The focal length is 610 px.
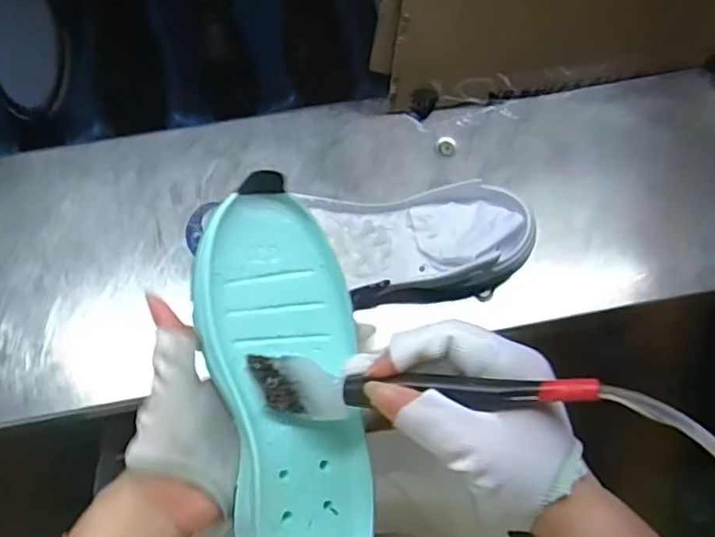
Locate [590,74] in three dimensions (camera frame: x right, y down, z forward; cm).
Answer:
(20.5, -16.8, 58.6)

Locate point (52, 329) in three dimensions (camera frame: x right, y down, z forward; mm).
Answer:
(-249, 50, 485)

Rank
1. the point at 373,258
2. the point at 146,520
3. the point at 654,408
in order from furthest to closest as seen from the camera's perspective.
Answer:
the point at 373,258, the point at 146,520, the point at 654,408

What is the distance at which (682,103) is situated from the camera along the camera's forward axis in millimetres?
587

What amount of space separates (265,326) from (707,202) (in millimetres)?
432

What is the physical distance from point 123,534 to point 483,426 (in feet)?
0.625

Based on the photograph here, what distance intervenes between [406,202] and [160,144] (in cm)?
22.1

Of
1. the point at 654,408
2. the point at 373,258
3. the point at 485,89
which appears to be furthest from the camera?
the point at 485,89

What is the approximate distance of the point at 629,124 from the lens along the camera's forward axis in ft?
1.912

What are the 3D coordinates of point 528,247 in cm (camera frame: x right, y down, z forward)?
(13.7, -1.4, 50.9)

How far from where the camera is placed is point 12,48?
1.947 ft

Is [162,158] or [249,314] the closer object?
[249,314]

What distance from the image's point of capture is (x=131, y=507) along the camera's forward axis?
0.302 m

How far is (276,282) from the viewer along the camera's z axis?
0.336 metres

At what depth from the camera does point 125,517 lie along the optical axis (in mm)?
300

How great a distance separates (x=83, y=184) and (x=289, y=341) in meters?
0.292

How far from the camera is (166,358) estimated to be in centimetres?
30.0

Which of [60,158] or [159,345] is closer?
[159,345]

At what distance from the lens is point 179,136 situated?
0.552 meters

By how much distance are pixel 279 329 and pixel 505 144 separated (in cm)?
33.1

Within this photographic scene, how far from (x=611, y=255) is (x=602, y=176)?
0.244 feet

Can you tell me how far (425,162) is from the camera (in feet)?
1.860

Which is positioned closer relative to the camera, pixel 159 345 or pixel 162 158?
pixel 159 345
